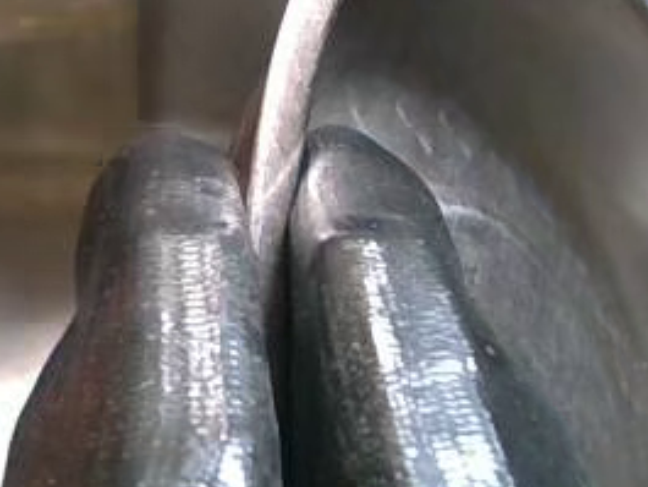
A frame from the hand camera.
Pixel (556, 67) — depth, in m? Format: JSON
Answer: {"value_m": 0.200}
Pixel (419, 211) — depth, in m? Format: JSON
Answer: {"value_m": 0.083}
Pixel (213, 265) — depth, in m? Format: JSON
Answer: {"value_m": 0.071}
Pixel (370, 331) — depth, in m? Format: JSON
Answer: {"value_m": 0.069}
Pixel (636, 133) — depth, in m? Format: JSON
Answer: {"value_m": 0.215}
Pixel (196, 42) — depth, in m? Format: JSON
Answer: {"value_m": 0.430}
